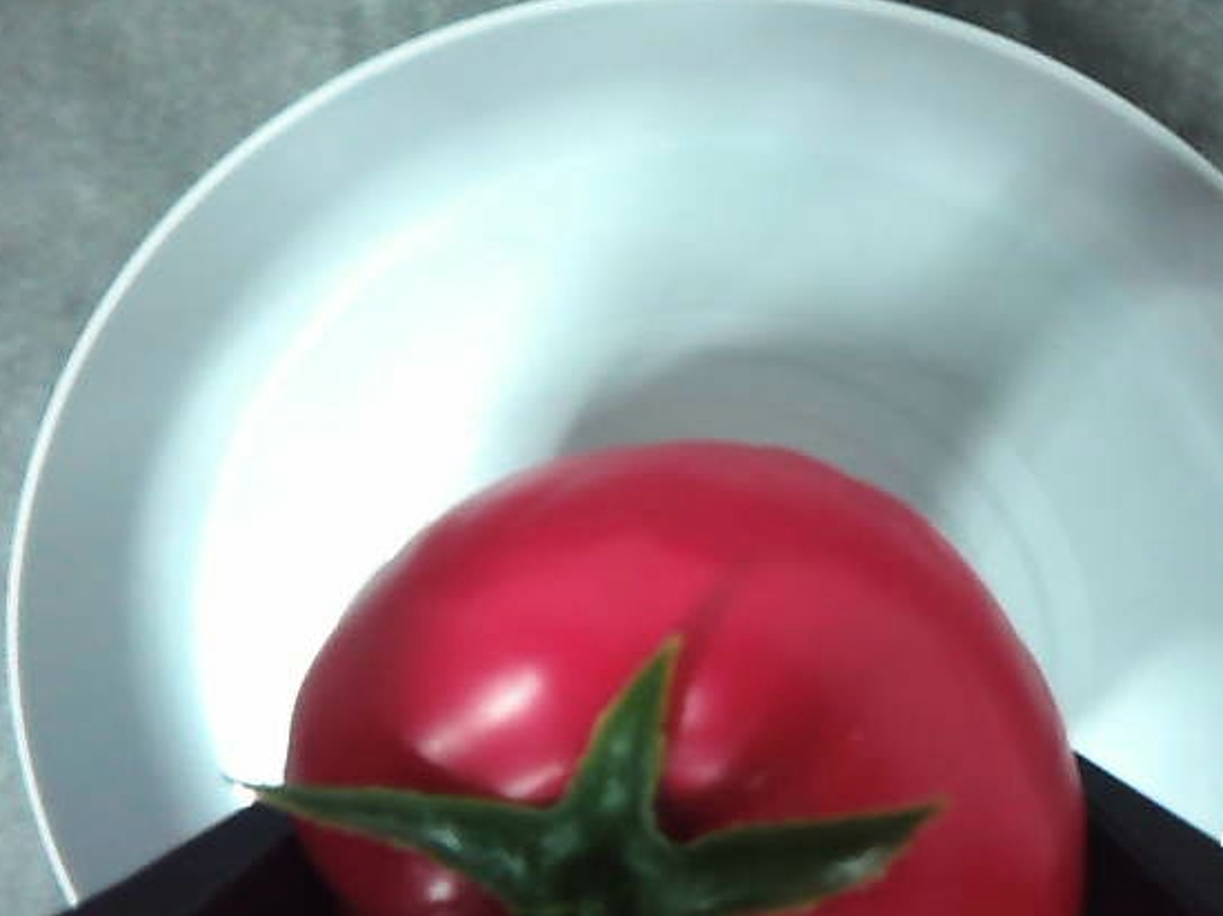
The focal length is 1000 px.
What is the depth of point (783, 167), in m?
0.124
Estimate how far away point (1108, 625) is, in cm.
13.8
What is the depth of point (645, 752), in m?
0.074
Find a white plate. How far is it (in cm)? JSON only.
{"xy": [852, 232], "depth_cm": 12.6}
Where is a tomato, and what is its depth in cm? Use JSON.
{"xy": [843, 672], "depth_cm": 7.8}
